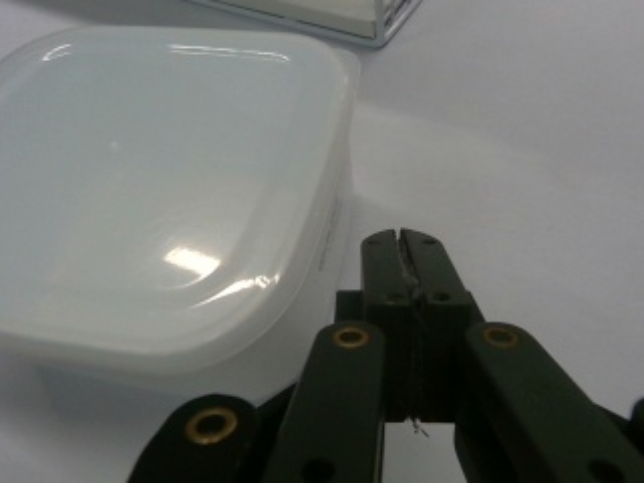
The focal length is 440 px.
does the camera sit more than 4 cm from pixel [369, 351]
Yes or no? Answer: Yes.
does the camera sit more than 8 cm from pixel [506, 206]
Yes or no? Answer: Yes.
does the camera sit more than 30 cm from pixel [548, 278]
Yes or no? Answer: No.
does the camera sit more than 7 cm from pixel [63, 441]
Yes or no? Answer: Yes.
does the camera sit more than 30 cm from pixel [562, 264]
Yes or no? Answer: No.
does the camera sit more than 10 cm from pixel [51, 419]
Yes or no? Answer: Yes.
